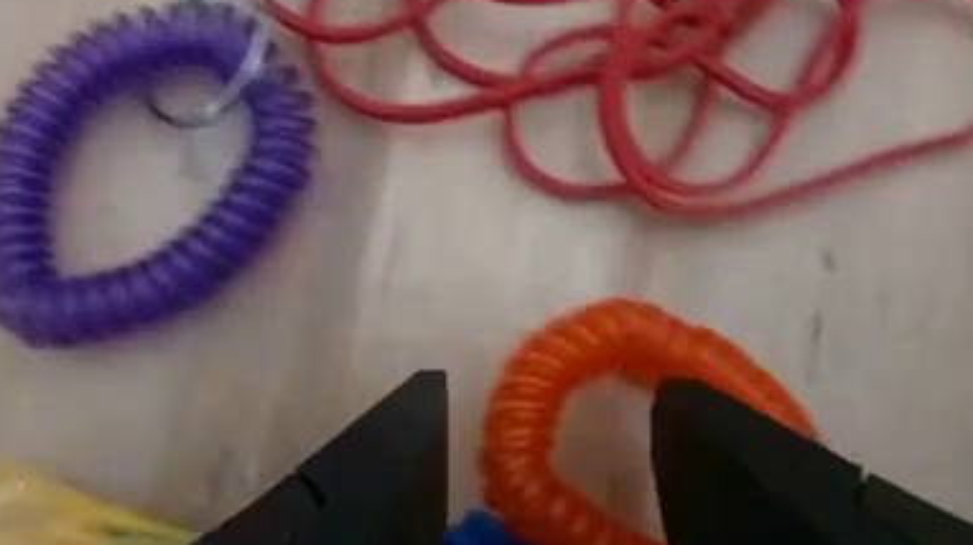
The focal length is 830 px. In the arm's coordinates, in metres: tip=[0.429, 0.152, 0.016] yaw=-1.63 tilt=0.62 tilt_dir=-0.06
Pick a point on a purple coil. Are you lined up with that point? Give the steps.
Purple coil: pixel (59, 309)
Where the gripper would land if lowered vertically: (548, 401)
Offset right in the image ≈ -0.069 m
Offset up in the image ≈ 0.013 m
Image right, in the arm's axes = (cos(yaw), sin(yaw)) = (cos(-1.63), sin(-1.63)) = (-0.059, -0.998)
Image up, in the arm's axes = (-sin(yaw), cos(yaw)) = (0.998, -0.059)
Move = offset right · image right + offset up · image up = -0.069 · (-0.059, -0.998) + 0.013 · (0.998, -0.059) = (0.017, 0.068) m
Goal = tip + move = (0.429, 0.152) + (0.017, 0.068) = (0.446, 0.220) m
Distance to move = √(0.017² + 0.068²) = 0.070 m
Lined up (within 0.02 m)? 0.070 ≥ 0.02, so no
